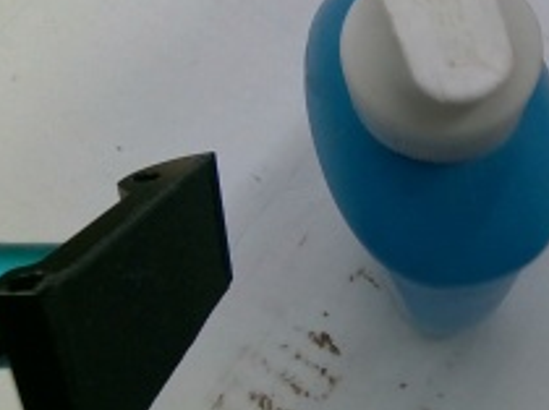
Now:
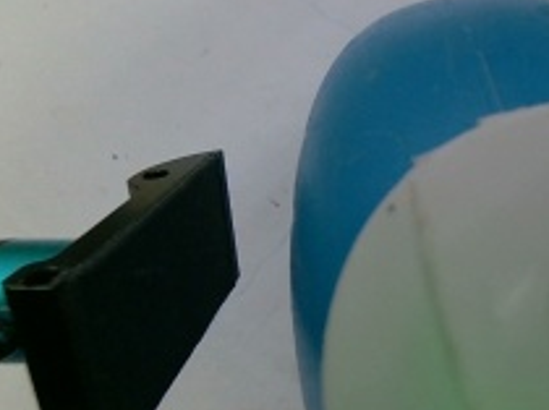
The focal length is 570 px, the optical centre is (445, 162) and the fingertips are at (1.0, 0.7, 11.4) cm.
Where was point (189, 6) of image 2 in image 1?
[181, 27]
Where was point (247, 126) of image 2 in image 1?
[235, 120]
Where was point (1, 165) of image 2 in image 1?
[19, 160]
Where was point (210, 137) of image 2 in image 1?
[205, 130]
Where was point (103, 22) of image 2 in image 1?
[106, 42]
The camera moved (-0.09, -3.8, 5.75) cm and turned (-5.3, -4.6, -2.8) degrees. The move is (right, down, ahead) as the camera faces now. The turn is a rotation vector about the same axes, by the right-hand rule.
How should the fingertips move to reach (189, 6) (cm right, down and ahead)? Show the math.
In image 1: (181, 27)
Lens distortion: small
Without the rotation = (181, 27) rotated by (5.3, 4.6, 2.8) degrees = (236, -36)
Parallax in x = 236 - 189 = 47 px
Pixels from centre = 236 - 445 = -209 px
Depth = (focal length × move right - pixels from centre × move ahead) / parallax = (570 × (-0.09) - (-209) × 5.75) / 47 = (-51.3 - (-1201.75)) / 47 = 1150.45 / 47 = 24.5 cm
Right of the camera = (x - centre x) × depth / focal length = (189 - 445) × 24.5 / 570 = -11.0 cm
Down from the camera = (y - centre y) × depth / focal length = (6 - 162) × 24.5 / 570 = -6.7 cm
From the fingertips = (right, down, depth) - fingertips = (-11.0, -6.7, 24.5) - (1.0, 0.7, 11.4) = (-12.0, -7.4, 13.1) cm
Between the fingers? no
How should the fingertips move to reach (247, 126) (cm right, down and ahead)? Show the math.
In image 1: (235, 120)
Lens distortion: small
Without the rotation = (235, 120) rotated by (5.3, 4.6, 2.8) degrees = (287, 59)
Parallax in y = 59 - 126 = -67 px
Pixels from centre = 59 - 162 = -103 px
Depth = (focal length × move down - pixels from centre × move ahead) / parallax = (570 × (-3.8) - (-103) × 5.75) / (-67) = (-2166 - (-592.25)) / (-67) = -1573.75 / (-67) = 23.5 cm
Right of the camera = (x - centre x) × depth / focal length = (247 - 445) × 23.5 / 570 = -8.2 cm
Down from the camera = (y - centre y) × depth / focal length = (126 - 162) × 23.5 / 570 = -1.5 cm
From the fingertips = (right, down, depth) - fingertips = (-8.2, -1.5, 23.5) - (1.0, 0.7, 11.4) = (-9.2, -2.2, 12.1) cm
Between the fingers? no
